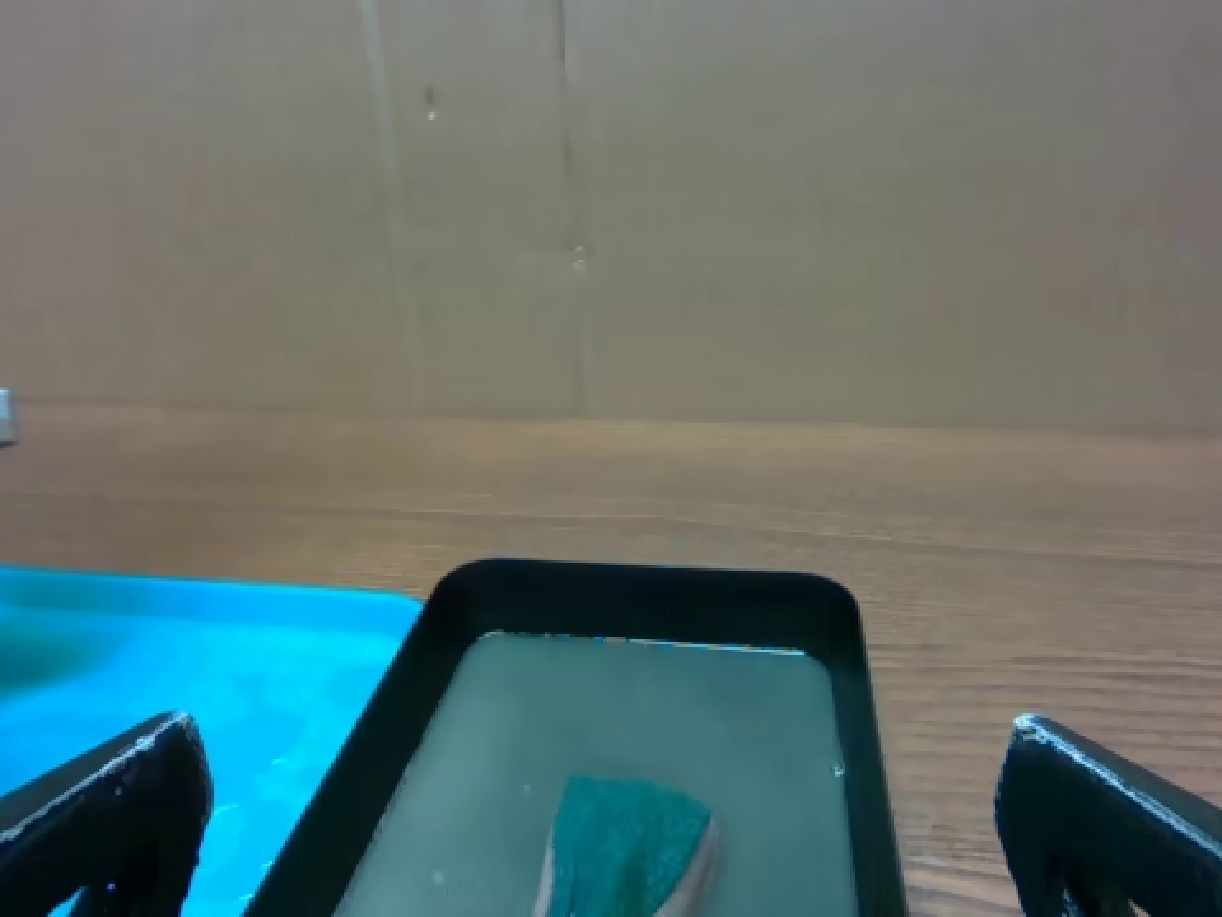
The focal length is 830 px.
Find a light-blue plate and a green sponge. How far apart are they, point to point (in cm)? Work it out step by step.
Light-blue plate: at (87, 650), depth ~ 41.5 cm
Green sponge: at (632, 854), depth ~ 26.2 cm
Difference across the image ~ 27.1 cm
Depth difference = 41.5 - 26.2 = 15.3 cm
Straight-line distance = sqrt(difference across the image**2 + depth difference**2) = sqrt(27.1**2 + 15.3**2) = 31.1 cm
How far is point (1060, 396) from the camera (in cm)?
57.4
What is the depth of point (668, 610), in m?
0.387
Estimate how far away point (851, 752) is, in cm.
31.8
